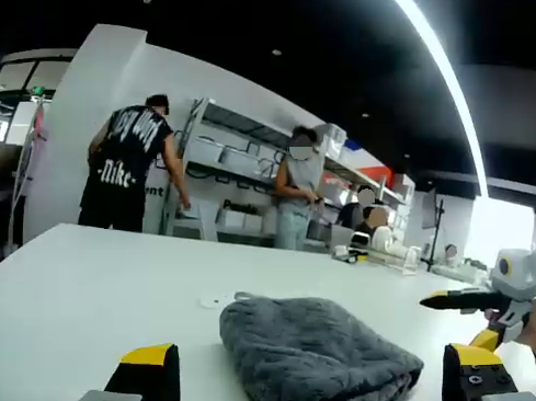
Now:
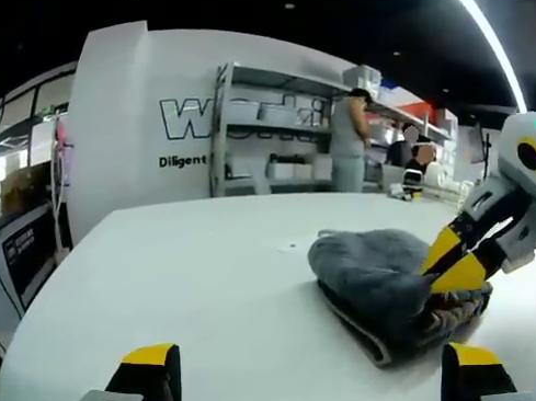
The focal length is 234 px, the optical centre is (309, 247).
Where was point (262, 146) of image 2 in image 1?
[218, 190]
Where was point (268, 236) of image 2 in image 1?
[195, 286]
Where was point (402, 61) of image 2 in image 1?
[370, 124]
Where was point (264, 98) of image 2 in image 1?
[230, 141]
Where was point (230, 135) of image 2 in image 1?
[189, 172]
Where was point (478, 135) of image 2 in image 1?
[432, 200]
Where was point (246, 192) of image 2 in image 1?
[190, 234]
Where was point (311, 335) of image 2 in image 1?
out of view
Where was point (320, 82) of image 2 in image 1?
[286, 135]
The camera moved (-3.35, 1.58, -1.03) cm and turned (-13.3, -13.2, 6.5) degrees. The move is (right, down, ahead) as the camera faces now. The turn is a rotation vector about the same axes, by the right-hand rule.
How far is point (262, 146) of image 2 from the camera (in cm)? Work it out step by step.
Same point in image 1: (218, 190)
Lens distortion: too large to triangulate
Estimated depth ≈ 252.1 cm
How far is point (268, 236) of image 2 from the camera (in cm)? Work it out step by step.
Same point in image 1: (195, 286)
Lens distortion: too large to triangulate
Estimated depth ≈ 47.3 cm
